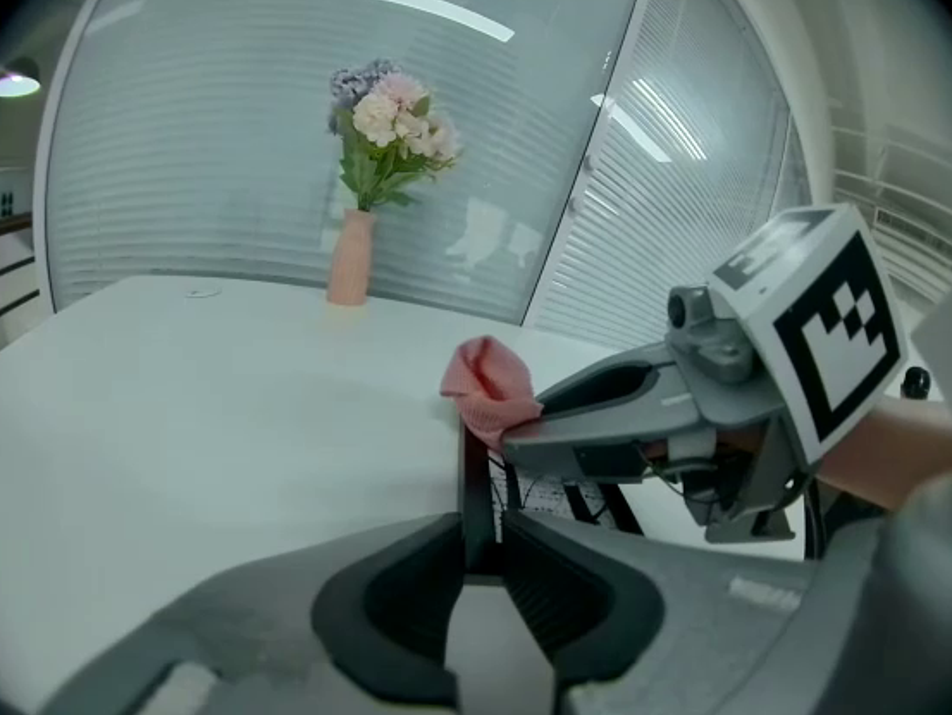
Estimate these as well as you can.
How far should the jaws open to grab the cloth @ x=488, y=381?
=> 5.7 centimeters
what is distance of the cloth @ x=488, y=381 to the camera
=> 14.7 centimeters
